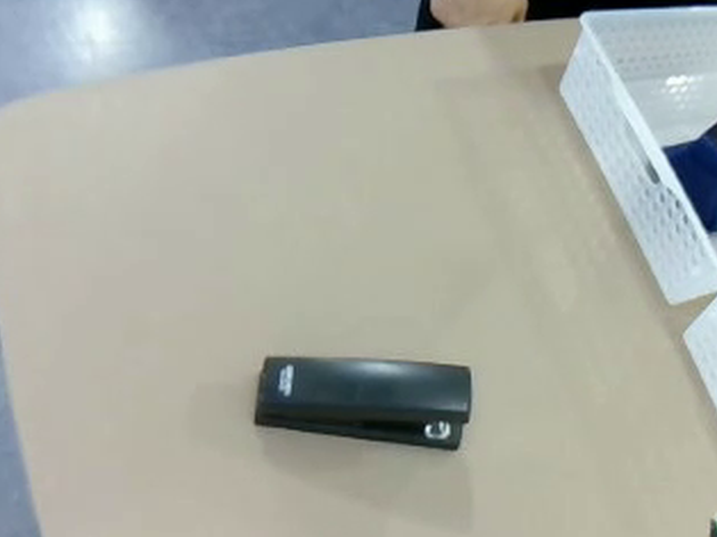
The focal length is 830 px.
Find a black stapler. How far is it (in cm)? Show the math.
Pixel: (376, 401)
Edges: (261, 384), (468, 410)
Size in pixels = sqrt((468 - 261)^2 + (410 - 384)^2) = 209 px
True size: about 11.0 cm
Distance from the camera = focal length * true size / size in pixels = 830 * 11.0 / 209 = 43.7 cm
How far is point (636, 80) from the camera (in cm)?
62.8
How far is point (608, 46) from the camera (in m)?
0.579
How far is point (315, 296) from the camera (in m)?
0.497
